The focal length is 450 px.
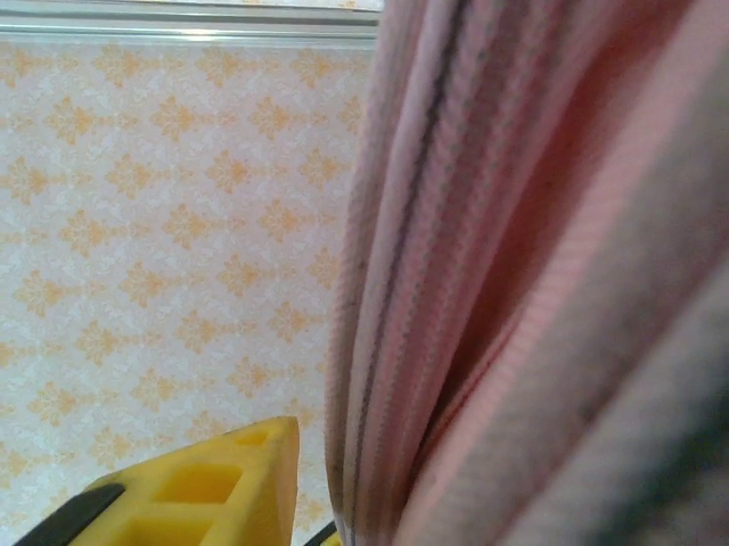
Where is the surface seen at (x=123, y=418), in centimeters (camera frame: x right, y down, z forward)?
(-32.6, 19.8, 58.6)

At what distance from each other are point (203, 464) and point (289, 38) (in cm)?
63.5

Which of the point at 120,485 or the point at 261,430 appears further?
the point at 261,430

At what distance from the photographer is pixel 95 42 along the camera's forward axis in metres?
0.56

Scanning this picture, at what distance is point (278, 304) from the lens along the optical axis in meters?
0.62

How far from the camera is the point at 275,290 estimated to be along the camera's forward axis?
62.2 centimetres

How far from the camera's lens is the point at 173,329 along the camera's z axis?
1.952 ft

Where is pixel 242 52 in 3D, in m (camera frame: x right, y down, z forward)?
(-0.172, -0.293, 0.597)

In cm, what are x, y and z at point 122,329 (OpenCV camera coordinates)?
(-32.4, 7.9, 58.1)

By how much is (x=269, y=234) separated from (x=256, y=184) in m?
0.07

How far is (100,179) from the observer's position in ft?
1.86

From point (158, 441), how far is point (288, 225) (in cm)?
34.2

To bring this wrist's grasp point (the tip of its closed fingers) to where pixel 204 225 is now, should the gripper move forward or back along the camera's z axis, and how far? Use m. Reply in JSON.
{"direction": "forward", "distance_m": 0.504}

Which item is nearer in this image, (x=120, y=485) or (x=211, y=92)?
(x=120, y=485)

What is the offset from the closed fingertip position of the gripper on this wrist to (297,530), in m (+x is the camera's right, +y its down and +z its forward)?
(-0.105, 0.347, 0.552)

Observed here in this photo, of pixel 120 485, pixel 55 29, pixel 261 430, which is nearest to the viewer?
pixel 120 485

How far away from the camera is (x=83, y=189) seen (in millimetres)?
564

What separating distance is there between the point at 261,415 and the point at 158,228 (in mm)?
293

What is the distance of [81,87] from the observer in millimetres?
558

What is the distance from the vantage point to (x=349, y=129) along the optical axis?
0.63 metres

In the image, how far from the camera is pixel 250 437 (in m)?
0.08

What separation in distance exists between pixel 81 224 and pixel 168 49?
254 mm

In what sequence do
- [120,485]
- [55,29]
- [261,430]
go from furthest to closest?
[55,29], [261,430], [120,485]

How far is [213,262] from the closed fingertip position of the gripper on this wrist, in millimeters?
553

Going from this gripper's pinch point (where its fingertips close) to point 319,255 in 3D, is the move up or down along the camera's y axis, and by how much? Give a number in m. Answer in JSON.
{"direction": "up", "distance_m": 0.055}

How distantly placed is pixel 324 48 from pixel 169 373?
0.49 m
